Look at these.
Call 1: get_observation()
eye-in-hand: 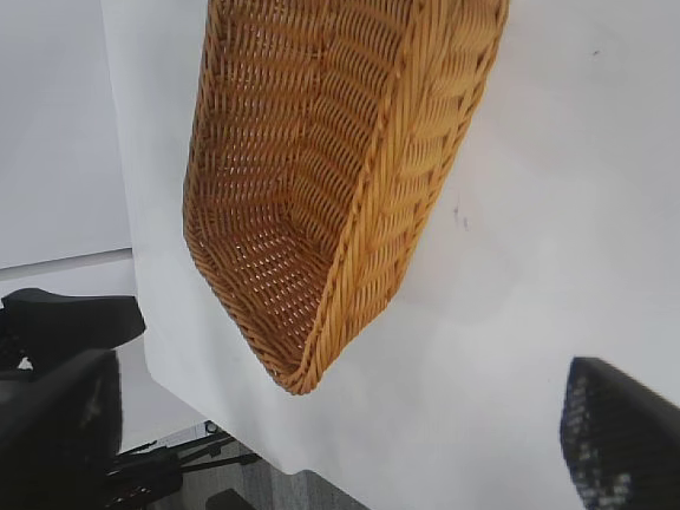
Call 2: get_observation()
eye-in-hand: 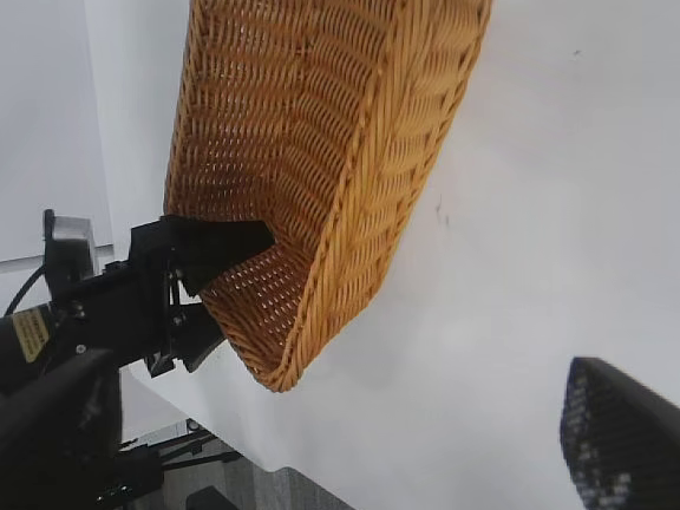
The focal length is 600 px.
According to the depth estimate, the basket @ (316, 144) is 41.4 centimeters from the camera.
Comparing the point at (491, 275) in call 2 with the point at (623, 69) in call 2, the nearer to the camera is the point at (623, 69) in call 2.
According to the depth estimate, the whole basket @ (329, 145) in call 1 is 41.9 centimeters from the camera.
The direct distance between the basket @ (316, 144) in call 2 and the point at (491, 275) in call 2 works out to 15.5 centimeters.
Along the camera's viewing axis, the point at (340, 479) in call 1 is 50.5 centimeters out.
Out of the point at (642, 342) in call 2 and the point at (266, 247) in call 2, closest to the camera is the point at (642, 342) in call 2.
